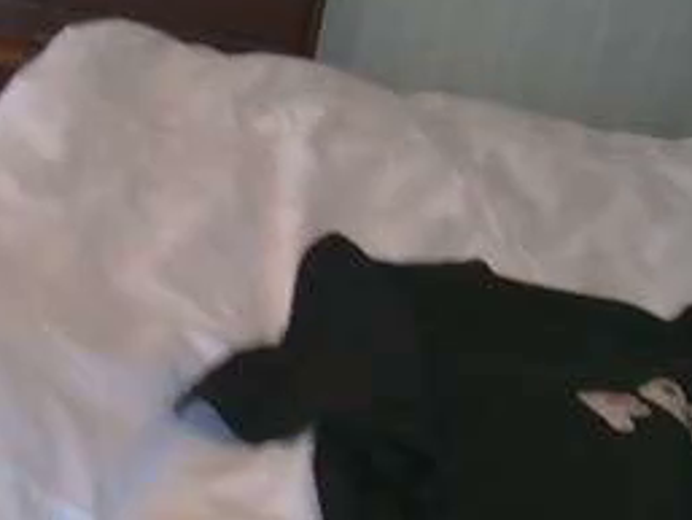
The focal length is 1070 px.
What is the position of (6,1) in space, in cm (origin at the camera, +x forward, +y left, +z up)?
(307.2, 98.7, 75.3)

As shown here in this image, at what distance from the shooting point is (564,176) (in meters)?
1.29

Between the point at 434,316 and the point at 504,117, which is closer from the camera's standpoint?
the point at 434,316

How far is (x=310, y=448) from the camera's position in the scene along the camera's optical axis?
1.600 ft

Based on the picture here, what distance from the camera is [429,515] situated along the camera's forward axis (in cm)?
45.6

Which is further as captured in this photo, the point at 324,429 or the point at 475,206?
the point at 475,206

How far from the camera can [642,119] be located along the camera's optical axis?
3.98 meters

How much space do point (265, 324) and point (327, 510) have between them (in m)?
0.23

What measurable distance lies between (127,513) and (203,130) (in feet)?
2.50

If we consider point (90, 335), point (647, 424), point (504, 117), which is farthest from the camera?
point (504, 117)

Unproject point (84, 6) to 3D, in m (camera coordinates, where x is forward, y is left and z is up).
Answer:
(3.107, 0.764, 0.736)

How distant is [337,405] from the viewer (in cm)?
50.7

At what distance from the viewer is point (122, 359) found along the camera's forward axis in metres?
0.52

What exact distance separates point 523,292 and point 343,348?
246mm

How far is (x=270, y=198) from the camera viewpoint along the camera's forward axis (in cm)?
91.9

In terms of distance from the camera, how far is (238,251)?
763 mm

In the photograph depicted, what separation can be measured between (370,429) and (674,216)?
0.79 meters

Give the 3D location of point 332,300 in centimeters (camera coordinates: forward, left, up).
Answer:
(63.2, 0.9, -2.4)

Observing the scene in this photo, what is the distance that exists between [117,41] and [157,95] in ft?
0.80

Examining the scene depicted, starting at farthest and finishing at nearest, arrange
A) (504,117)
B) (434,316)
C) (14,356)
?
(504,117) → (434,316) → (14,356)

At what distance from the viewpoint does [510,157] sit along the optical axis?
1.34m

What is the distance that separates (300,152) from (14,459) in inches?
28.07
